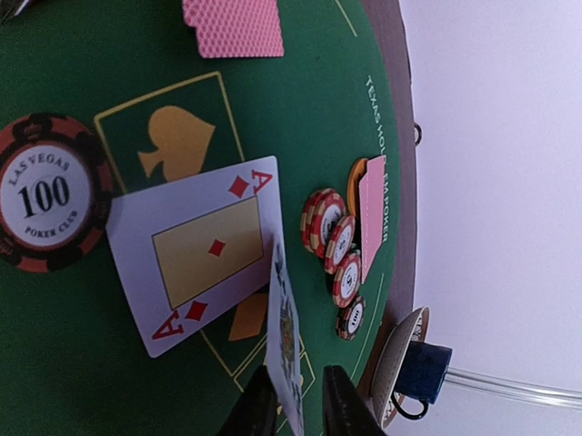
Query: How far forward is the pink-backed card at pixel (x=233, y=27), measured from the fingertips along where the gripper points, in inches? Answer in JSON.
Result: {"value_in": 2.5}
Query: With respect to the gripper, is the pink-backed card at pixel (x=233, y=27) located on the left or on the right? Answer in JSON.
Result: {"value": "left"}
